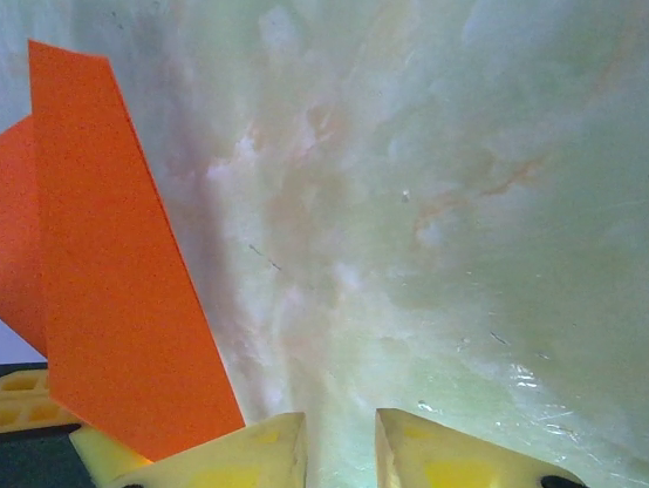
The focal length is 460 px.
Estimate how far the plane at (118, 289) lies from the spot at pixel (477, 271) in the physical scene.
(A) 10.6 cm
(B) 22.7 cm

(A)

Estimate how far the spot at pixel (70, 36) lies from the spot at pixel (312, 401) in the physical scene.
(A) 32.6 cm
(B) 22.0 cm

(B)

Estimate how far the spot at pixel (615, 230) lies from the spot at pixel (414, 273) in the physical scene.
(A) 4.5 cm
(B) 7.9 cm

(A)

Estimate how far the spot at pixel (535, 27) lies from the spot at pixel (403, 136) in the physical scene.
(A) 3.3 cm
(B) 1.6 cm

(A)

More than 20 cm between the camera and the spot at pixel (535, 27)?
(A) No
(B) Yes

(A)

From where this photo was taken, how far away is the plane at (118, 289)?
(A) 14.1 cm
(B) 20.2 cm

(A)

